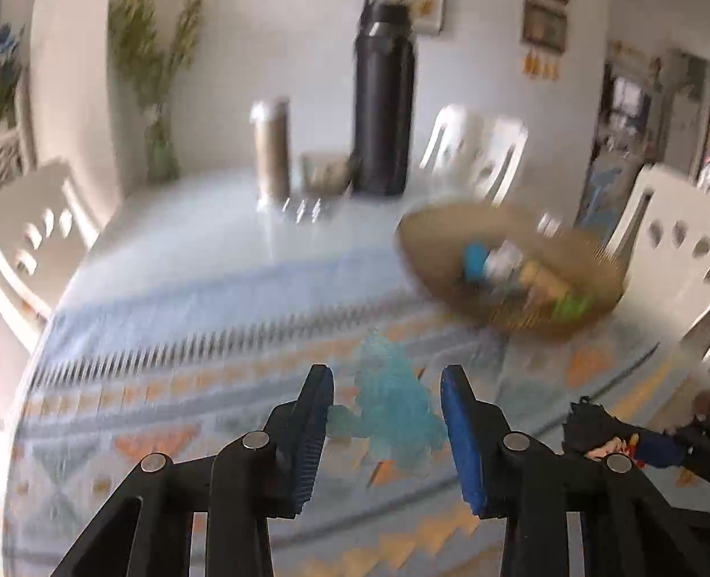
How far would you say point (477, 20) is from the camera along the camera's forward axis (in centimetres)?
88.8

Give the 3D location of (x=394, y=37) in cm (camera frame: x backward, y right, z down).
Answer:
(-48.5, 5.9, -42.6)

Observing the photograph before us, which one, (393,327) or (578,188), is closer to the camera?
(393,327)

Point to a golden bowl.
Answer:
(433, 267)

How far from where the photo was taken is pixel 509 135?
2.323ft

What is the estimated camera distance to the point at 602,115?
110.25 inches

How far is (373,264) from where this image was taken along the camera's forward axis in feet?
1.487

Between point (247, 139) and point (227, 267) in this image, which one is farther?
point (247, 139)

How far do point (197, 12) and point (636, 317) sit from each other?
112.9 cm

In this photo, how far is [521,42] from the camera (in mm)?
967

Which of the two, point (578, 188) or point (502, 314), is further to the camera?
point (578, 188)

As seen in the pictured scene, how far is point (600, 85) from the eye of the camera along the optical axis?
1.151m

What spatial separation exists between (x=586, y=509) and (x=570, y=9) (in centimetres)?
170.4

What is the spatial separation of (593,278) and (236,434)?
1.352 feet

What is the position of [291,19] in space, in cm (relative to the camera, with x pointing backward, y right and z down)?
(-74.4, -19.3, -73.1)

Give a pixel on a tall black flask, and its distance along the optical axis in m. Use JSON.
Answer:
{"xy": [382, 113], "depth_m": 0.560}

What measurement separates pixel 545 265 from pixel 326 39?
850 millimetres

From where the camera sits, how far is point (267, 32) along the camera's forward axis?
0.746 meters

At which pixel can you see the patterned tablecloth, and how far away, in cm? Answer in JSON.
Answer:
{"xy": [170, 405], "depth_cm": 25.9}

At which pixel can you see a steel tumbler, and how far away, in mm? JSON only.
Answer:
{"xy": [272, 153], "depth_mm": 580}

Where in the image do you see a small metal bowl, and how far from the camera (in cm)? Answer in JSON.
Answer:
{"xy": [325, 177], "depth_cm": 61.3}

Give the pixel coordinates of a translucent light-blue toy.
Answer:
(393, 405)

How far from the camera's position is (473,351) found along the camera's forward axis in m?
0.319
